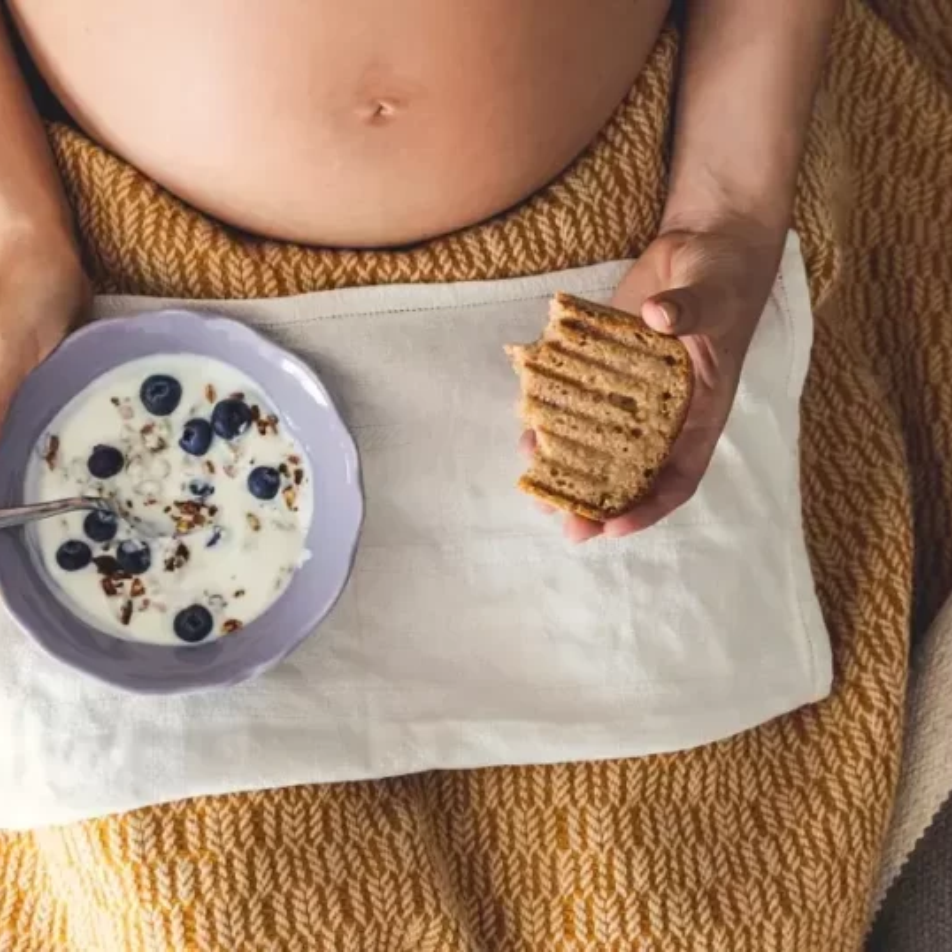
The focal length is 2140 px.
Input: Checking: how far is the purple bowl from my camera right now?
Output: 93.3 cm.
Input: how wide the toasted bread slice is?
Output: 8.7 cm.
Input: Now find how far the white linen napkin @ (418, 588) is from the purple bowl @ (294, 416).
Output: 9.6 cm.
